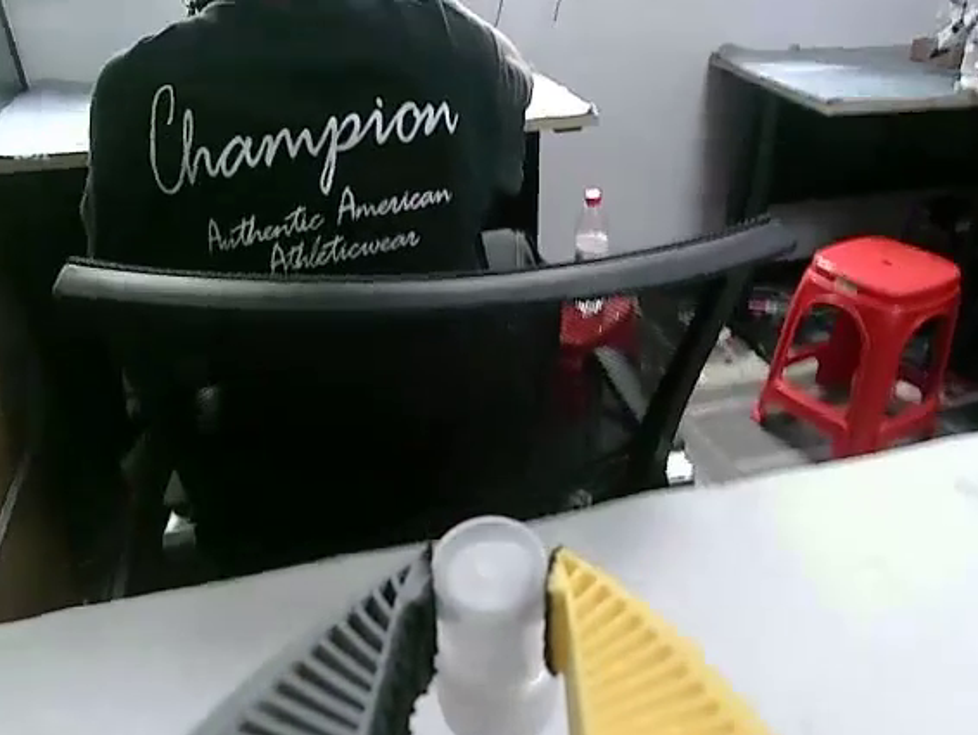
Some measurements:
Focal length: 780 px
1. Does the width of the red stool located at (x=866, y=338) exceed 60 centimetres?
No.
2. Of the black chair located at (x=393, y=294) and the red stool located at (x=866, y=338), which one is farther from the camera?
The red stool.
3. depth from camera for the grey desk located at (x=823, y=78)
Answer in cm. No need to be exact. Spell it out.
One hundred eighty-six centimetres.
